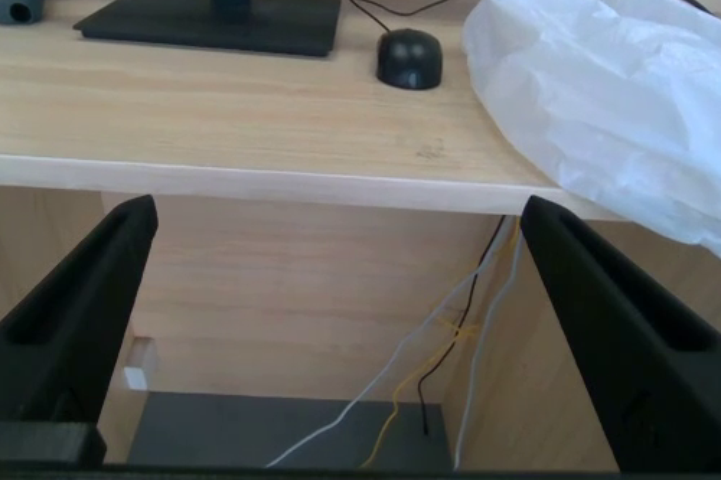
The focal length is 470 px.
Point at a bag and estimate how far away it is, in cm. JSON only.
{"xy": [620, 82], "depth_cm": 21.4}
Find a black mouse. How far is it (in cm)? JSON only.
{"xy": [410, 67], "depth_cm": 35.7}
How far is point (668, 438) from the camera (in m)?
0.075
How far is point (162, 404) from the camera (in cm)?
108.1
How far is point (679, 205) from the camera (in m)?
0.214
